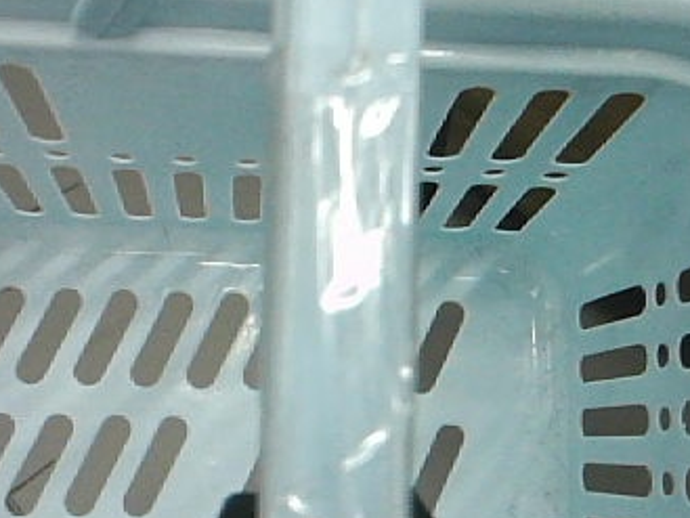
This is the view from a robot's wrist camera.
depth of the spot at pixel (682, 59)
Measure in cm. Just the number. 21.5
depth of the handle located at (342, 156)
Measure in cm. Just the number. 10.1
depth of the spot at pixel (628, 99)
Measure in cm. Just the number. 23.8
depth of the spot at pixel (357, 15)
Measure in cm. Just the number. 10.2
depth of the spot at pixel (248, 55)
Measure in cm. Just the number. 21.0
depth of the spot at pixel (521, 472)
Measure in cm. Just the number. 32.4
